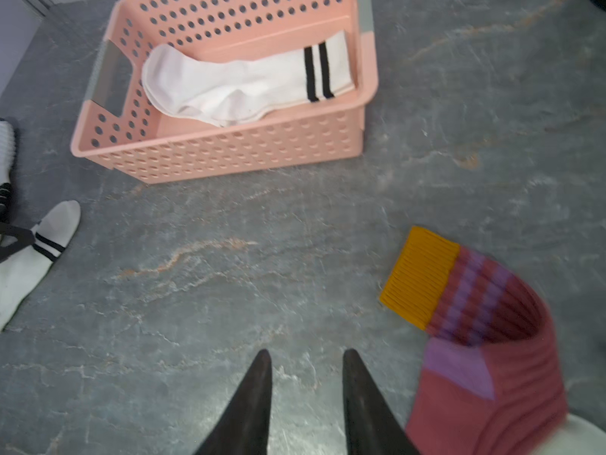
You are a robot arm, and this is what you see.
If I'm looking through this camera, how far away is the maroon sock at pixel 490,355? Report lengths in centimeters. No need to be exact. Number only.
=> 17
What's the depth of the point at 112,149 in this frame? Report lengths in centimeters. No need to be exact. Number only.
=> 24
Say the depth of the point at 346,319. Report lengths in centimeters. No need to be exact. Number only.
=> 23
